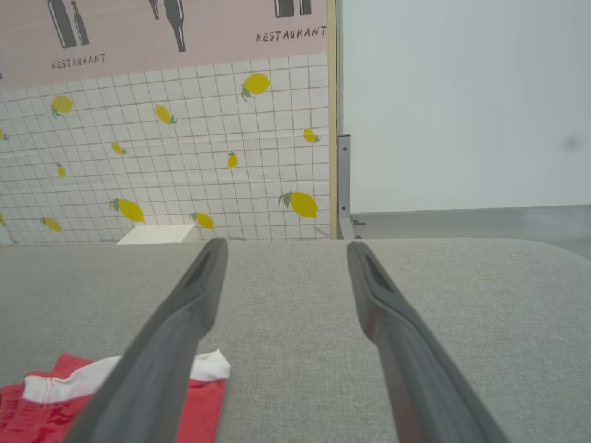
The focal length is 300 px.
Prompt: Say which is more distant from the camera: the shorts at [42, 406] or the spot at [431, 56]. Answer in a sentence.
Response: Comparing how far the shorts at [42, 406] and the spot at [431, 56] are from the camera, the farther is the spot at [431, 56].

Prompt: The spot at [513, 312] closer than the spot at [269, 165]?
Response: Yes.

Prompt: The spot at [586, 265] and the spot at [172, 120]: which one is nearer to the camera? Answer in a sentence.
Response: Weighing the spot at [586, 265] against the spot at [172, 120] for camera distance, the nearer is the spot at [586, 265].

Prompt: Guess how far the spot at [54, 36] is from the lens. Answer in a sentence.
Response: In this image, the depth of the spot at [54, 36] is roughly 29.7 inches.

Prompt: From the viewpoint of this shot, is the spot at [358, 30] under 80 inches away?
Response: Yes.

